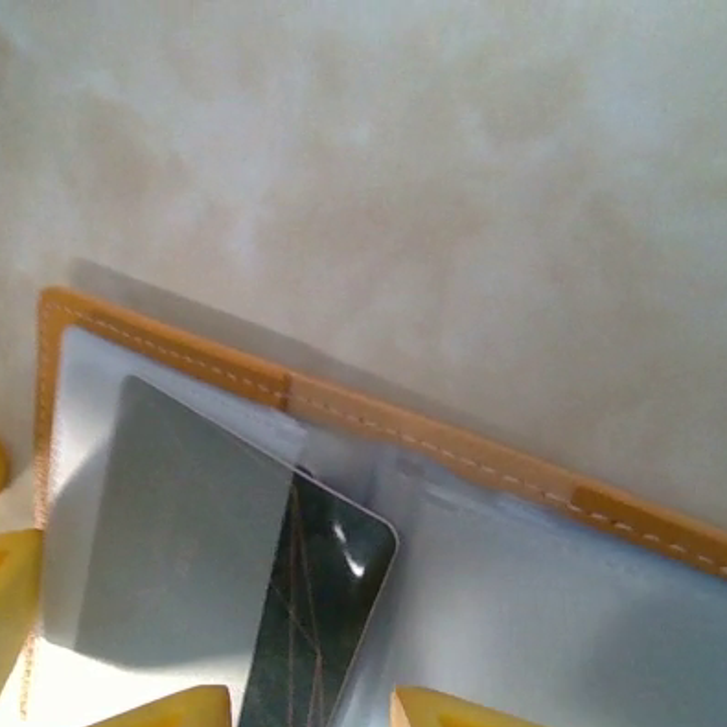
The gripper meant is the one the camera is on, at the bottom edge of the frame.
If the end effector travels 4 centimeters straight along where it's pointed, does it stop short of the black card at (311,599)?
no
